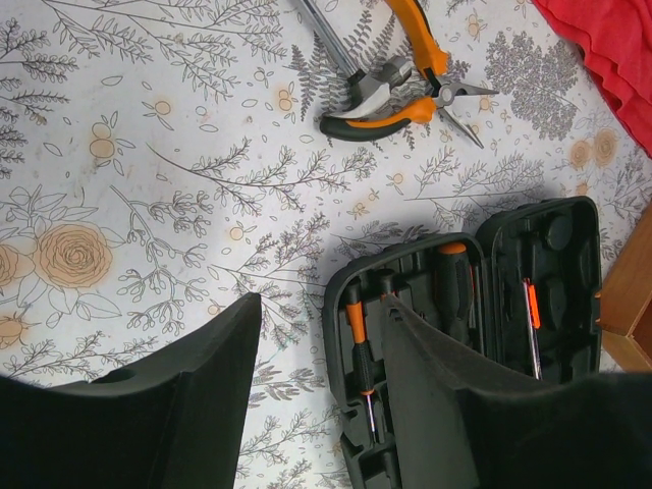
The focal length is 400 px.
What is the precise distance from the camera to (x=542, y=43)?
35.5 centimetres

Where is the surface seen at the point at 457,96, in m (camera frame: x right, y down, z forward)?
(0.108, -0.127, 0.327)

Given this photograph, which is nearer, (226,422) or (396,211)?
(226,422)

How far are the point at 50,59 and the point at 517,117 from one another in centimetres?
35.4

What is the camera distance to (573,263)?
395mm

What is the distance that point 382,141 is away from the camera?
304 millimetres

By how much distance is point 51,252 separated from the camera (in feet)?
0.74

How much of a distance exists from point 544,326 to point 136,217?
1.295 ft

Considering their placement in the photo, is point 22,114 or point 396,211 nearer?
point 22,114

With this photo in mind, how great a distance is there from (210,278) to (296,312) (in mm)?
70

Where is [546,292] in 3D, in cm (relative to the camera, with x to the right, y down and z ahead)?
(21.6, 4.3, 38.9)

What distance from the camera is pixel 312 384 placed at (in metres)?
0.31

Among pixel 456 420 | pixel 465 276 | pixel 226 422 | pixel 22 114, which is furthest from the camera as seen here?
pixel 465 276

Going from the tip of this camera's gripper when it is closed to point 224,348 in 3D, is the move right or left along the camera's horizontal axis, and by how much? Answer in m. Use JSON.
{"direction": "left", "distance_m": 0.021}

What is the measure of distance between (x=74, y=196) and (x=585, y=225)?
431 mm

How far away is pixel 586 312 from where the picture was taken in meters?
0.40

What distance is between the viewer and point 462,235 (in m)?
0.31

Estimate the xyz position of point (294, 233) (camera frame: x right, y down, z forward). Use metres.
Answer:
(-0.024, -0.012, 0.287)

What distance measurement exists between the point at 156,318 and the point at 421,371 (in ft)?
0.71

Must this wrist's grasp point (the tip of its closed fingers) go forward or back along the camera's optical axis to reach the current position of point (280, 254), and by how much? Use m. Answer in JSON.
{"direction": "forward", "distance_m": 0.135}

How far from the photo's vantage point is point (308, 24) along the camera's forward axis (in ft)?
0.87

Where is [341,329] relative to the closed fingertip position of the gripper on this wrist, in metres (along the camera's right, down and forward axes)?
(0.013, 0.039, 0.136)

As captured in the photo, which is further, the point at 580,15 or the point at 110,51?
the point at 580,15

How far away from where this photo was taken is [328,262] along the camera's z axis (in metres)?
0.30

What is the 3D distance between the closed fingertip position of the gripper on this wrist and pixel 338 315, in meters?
0.14

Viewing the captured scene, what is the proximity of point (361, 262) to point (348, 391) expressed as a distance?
98 millimetres

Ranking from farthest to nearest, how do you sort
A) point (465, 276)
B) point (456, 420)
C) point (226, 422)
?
point (465, 276)
point (226, 422)
point (456, 420)
